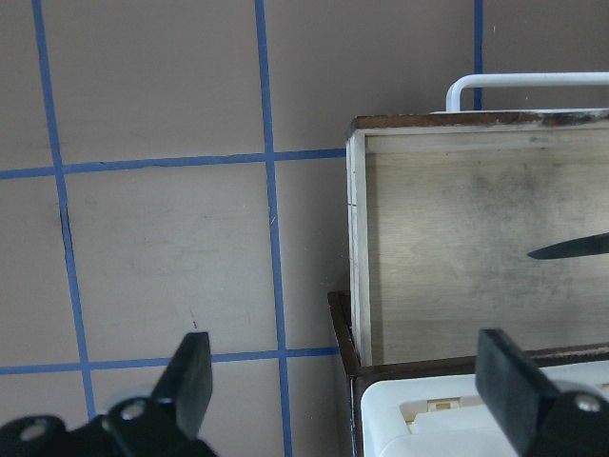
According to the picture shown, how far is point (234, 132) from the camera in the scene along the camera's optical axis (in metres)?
0.503

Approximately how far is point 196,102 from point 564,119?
14.35 inches

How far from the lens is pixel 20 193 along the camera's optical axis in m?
0.507

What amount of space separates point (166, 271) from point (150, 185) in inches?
4.05

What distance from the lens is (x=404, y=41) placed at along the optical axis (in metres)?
0.494

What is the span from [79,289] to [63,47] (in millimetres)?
275

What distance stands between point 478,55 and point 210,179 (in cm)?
33.3

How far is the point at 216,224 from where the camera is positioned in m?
0.518

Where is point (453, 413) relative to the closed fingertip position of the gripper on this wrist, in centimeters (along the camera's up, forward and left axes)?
(-7.8, 11.8, -7.7)

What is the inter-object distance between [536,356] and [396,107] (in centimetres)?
30.1

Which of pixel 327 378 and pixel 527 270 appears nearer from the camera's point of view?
pixel 527 270

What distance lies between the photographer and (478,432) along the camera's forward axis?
257 millimetres

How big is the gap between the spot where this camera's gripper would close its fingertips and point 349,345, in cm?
22.2

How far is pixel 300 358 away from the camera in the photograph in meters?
0.543

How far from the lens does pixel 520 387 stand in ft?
0.366

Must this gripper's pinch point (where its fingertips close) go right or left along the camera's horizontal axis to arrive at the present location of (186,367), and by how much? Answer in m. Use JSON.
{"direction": "left", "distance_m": 0.045}

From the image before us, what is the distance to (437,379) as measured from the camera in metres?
0.316

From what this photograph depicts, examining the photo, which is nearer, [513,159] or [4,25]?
[513,159]

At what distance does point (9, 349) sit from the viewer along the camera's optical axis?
533 millimetres

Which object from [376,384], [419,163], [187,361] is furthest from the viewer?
[419,163]

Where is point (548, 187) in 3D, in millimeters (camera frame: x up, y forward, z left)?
(36, 401, -214)

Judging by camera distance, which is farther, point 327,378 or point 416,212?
point 327,378

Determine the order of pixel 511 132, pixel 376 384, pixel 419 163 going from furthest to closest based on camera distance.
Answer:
pixel 419 163, pixel 511 132, pixel 376 384

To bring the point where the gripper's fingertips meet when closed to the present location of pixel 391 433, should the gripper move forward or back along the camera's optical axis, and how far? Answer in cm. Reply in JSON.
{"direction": "forward", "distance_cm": 10.4}

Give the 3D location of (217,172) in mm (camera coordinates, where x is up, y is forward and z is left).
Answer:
(62, 509, 108)

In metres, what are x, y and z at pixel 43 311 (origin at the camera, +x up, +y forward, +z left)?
(-0.101, 0.527, 0.320)

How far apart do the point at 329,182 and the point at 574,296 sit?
0.888ft
